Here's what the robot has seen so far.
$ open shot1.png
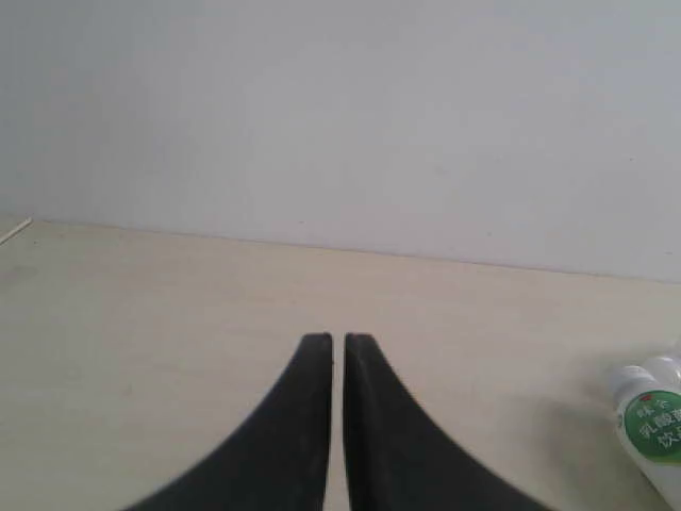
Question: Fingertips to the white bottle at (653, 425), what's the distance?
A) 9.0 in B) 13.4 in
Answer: B)

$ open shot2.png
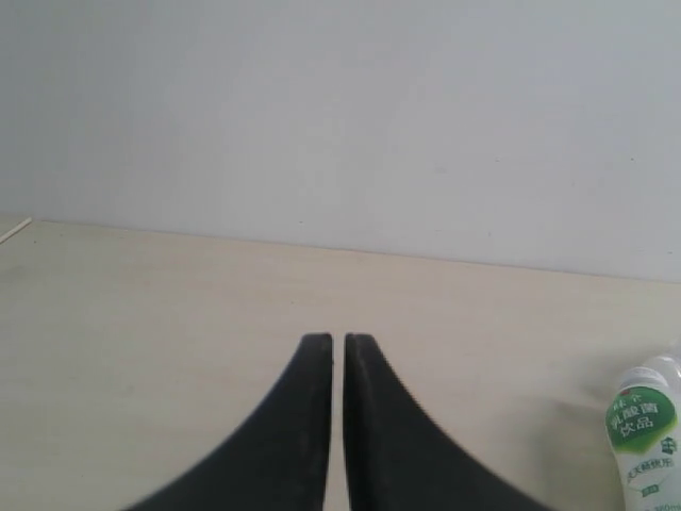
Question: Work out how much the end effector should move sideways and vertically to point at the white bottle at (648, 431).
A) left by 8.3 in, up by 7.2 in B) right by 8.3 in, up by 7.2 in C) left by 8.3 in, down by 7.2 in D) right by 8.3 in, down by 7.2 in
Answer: D)

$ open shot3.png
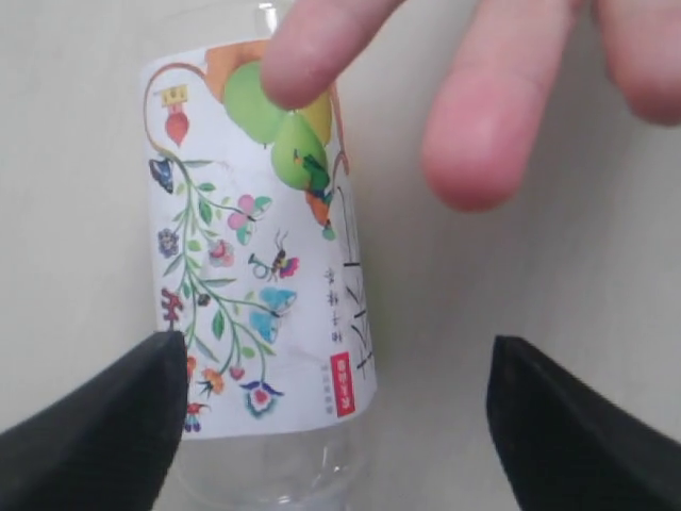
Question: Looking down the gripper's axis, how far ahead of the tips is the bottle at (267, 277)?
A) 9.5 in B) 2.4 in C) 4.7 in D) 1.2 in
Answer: D)

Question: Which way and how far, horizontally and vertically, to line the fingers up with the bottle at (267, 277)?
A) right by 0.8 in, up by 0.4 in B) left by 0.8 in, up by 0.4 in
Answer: B)

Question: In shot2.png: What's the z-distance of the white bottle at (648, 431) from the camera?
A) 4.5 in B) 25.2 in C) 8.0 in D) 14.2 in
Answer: D)

